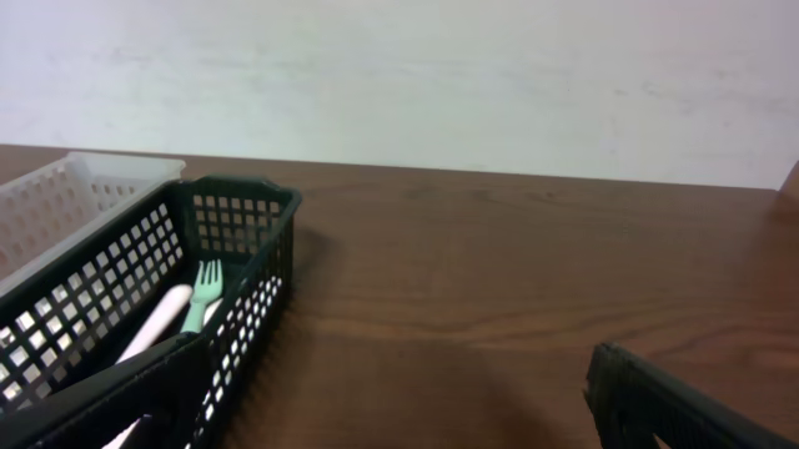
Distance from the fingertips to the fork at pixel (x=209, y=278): 31.7 cm.
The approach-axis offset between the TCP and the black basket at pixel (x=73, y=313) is 14.9 cm.
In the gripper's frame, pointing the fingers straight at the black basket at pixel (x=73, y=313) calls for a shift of 22.0 cm left and 9.8 cm down.
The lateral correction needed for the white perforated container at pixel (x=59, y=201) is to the left.
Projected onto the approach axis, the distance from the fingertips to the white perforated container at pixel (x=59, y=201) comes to 26.7 cm.
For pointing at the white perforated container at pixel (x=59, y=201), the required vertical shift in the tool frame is down.
